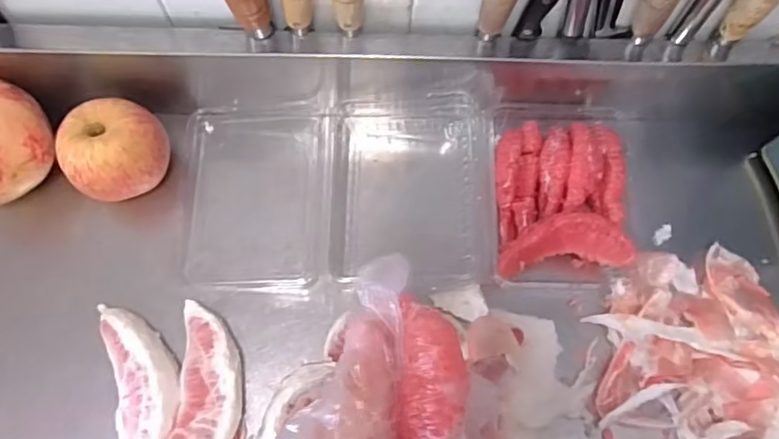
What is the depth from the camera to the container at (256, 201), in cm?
52.2
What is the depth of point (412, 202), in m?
0.49
